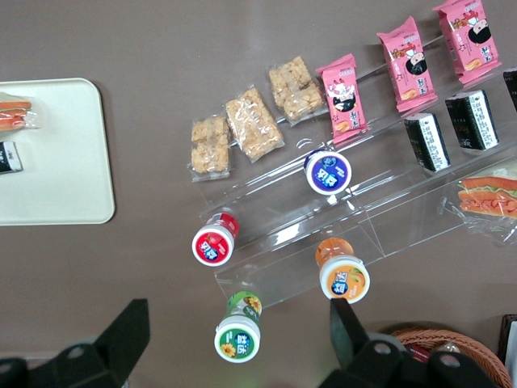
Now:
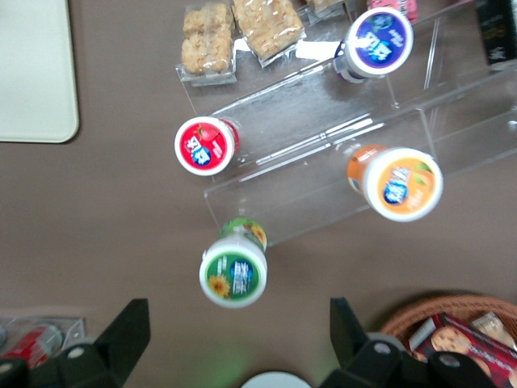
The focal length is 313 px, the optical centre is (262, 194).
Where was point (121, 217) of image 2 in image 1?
[151, 277]
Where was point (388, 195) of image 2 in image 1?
[335, 289]
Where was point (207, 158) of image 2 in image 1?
[215, 255]
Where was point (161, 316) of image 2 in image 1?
[186, 352]
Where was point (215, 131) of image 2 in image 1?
[219, 237]
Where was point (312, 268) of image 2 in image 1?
[304, 310]
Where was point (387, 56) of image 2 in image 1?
[334, 183]
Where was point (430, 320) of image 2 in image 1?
hidden
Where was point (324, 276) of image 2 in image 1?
[314, 316]
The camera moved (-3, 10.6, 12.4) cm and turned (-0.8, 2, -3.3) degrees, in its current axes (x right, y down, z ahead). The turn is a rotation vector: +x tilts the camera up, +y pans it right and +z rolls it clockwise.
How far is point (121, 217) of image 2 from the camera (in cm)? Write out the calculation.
In image 1: (151, 277)
Lens distortion: small
Corrected for the turn = (151, 277) rotated by (0.8, -2, 3.3) degrees = (134, 267)
Disparity in y = 267 − 217 = 50 px
Pixels from centre = 267 − 194 = 73 px
Depth = (focal length × move down − pixels from centre × move ahead) ÷ disparity = (313 × 10.6 − 73 × 12.4) ÷ 50 = (3317.8 − 905.2) ÷ 50 = 2412.6 ÷ 50 = 48.3 cm
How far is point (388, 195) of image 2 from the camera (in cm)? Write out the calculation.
In image 1: (335, 289)
Lens distortion: small
Corrected for the turn = (335, 289) rotated by (0.8, -2, 3.3) degrees = (318, 287)
Disparity in y = 287 − 195 = 92 px
Pixels from centre = 287 − 194 = 93 px
Depth = (focal length × move down − pixels from centre × move ahead) ÷ disparity = (313 × 10.6 − 93 × 12.4) ÷ 92 = (3317.8 − 1153.2) ÷ 92 = 2164.6 ÷ 92 = 23.5 cm
